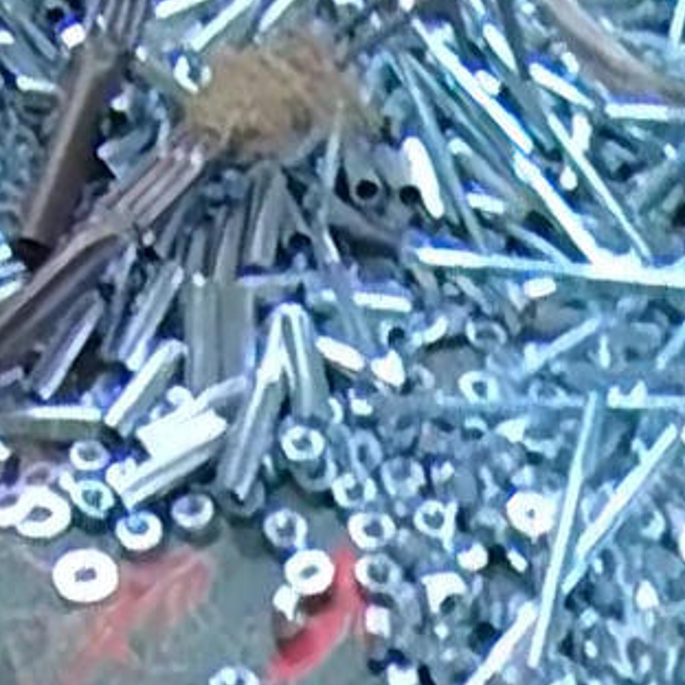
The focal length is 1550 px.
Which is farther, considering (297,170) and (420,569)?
(297,170)

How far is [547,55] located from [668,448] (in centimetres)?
24.3

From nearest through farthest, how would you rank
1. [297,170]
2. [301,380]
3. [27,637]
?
[27,637] < [301,380] < [297,170]

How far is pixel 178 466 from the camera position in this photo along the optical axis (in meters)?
0.492

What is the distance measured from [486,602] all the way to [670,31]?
30.9 cm

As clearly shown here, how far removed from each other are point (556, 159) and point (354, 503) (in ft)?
0.630

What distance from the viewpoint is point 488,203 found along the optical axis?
602 mm

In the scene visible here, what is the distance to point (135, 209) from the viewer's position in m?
0.545

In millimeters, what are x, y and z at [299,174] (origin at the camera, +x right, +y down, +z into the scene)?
(-16, -63, 584)

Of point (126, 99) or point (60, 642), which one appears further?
point (126, 99)

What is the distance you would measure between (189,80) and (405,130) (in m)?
0.088

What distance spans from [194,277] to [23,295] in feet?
0.200

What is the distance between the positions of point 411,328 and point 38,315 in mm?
130

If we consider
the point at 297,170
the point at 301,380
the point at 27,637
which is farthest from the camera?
the point at 297,170

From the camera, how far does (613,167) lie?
0.631 metres

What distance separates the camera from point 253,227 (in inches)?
22.15

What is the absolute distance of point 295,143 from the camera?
591 millimetres

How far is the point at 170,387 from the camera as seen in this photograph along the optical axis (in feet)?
1.683

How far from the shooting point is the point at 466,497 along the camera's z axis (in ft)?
1.604

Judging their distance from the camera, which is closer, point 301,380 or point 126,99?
point 301,380

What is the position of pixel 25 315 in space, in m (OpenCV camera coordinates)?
(-0.107, -0.009, 0.519)

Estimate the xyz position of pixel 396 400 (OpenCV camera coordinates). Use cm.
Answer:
(1.7, 1.9, 51.9)

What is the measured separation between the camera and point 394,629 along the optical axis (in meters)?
0.455
